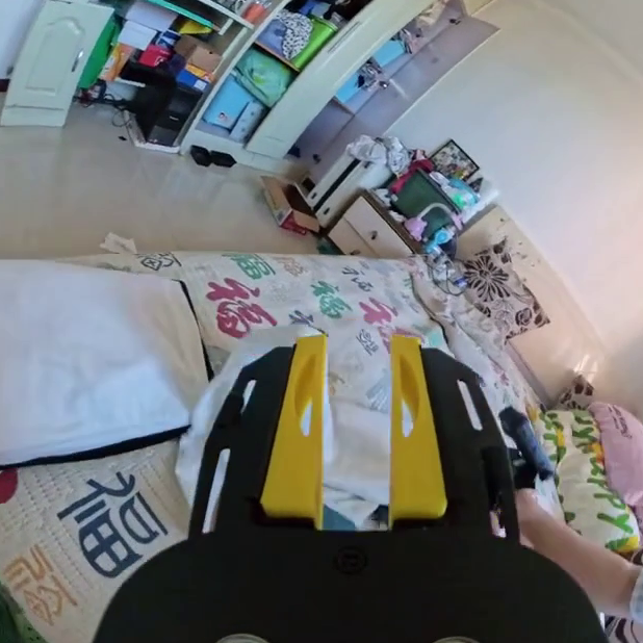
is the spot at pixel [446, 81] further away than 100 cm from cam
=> yes
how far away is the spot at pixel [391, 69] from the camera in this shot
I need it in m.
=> 1.921
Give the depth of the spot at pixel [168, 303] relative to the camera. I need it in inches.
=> 11.4
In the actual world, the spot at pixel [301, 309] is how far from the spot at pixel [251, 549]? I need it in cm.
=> 52.0
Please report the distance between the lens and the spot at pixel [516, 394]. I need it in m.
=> 1.218
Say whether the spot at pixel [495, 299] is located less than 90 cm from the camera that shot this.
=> no
